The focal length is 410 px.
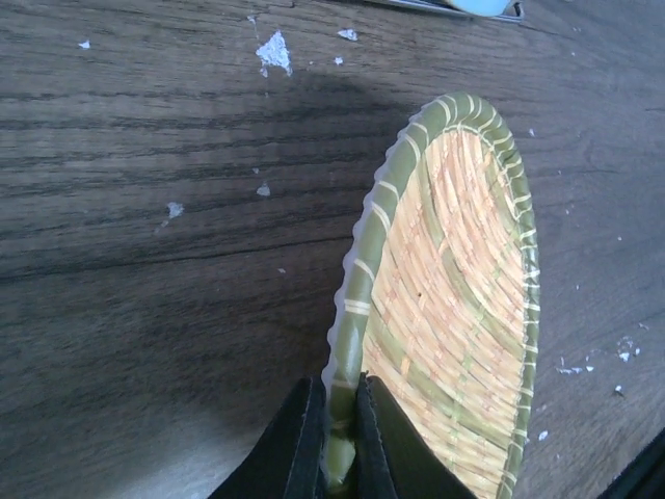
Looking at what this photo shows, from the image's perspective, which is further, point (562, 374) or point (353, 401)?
point (562, 374)

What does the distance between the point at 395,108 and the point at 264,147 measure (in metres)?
0.075

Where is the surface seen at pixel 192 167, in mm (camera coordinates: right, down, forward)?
(-49, -29, 138)

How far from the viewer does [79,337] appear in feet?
0.373

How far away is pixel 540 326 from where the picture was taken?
232mm

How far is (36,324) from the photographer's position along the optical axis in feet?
0.357

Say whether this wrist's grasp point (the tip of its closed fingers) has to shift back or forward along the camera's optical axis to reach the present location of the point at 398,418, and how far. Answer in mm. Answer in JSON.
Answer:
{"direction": "back", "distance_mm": 25}

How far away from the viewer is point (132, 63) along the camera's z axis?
0.132m

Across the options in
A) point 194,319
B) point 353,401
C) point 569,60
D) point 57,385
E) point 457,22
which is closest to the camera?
point 353,401

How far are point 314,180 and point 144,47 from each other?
0.074 metres

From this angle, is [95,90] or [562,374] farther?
[562,374]

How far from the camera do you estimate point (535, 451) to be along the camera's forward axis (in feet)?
0.703

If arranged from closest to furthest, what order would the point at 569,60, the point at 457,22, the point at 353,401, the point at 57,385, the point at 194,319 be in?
the point at 353,401 → the point at 57,385 → the point at 194,319 → the point at 457,22 → the point at 569,60

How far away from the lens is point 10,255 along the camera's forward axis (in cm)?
10.8

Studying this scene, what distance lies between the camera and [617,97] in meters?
0.339

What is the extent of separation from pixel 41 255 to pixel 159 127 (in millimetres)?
53

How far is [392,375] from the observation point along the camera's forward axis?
13.6cm

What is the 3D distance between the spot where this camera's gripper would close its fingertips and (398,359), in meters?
0.048

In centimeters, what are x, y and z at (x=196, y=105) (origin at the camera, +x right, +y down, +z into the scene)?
(-4.9, -5.2, 14.2)

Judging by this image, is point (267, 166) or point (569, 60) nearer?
point (267, 166)

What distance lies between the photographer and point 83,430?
111 millimetres

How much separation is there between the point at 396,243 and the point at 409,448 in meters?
0.081

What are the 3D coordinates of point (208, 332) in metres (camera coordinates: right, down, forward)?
(-0.042, 0.026, 0.133)

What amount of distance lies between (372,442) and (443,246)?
0.319 ft

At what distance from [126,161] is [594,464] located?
29.5 centimetres

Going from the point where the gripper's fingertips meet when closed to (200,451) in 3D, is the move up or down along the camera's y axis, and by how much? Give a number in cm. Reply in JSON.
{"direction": "down", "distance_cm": 2.7}

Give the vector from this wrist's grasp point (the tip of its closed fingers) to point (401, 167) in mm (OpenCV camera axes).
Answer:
(15, -55, 4)
